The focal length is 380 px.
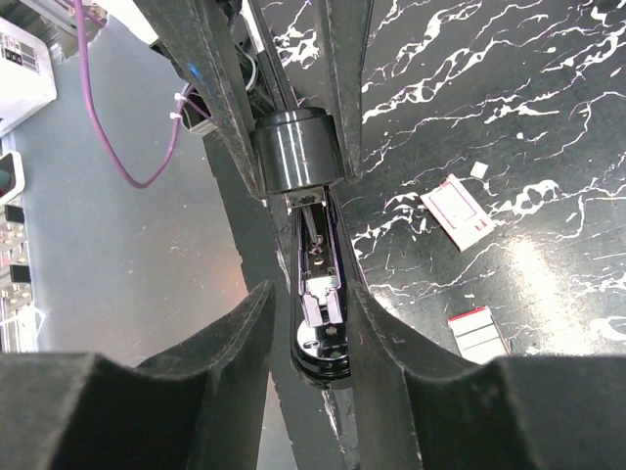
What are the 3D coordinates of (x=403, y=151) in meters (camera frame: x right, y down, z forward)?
(0.097, -0.095, 0.414)

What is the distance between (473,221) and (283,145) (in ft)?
0.980

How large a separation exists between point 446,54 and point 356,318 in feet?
1.282

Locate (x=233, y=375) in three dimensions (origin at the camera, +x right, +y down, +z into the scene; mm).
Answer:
(-16, 27, 77)

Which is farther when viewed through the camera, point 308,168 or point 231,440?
point 308,168

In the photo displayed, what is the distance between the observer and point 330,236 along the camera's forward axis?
145 mm

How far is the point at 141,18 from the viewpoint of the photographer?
355 mm

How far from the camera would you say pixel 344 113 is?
0.116 metres

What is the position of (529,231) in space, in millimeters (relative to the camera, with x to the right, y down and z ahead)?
(202, -7, 357)

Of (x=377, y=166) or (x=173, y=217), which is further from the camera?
(x=173, y=217)

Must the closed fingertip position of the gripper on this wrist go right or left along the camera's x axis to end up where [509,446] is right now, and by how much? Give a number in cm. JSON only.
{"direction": "right", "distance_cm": 2.0}

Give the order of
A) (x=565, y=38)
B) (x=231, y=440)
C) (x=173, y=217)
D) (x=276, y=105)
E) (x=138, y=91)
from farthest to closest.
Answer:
(x=138, y=91), (x=173, y=217), (x=276, y=105), (x=565, y=38), (x=231, y=440)

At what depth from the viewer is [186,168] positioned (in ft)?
1.730

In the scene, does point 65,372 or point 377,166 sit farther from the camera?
point 377,166

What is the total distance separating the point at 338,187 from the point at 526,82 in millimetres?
215

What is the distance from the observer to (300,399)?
417mm

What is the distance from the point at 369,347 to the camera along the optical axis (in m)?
0.094

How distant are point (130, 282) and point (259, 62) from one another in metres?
0.349

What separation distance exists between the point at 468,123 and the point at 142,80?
48.5 centimetres

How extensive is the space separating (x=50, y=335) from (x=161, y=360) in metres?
0.650

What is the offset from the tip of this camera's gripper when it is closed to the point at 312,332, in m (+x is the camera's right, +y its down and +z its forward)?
(0.001, 0.017, 0.002)

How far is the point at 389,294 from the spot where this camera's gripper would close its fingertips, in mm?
263

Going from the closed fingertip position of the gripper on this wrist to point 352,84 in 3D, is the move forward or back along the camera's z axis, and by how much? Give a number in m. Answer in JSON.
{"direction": "back", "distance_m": 0.037}

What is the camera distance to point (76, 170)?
2.026 feet

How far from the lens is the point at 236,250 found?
477mm

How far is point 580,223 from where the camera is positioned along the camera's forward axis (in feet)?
1.123

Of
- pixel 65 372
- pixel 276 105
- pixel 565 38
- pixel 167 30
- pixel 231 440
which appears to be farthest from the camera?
pixel 276 105
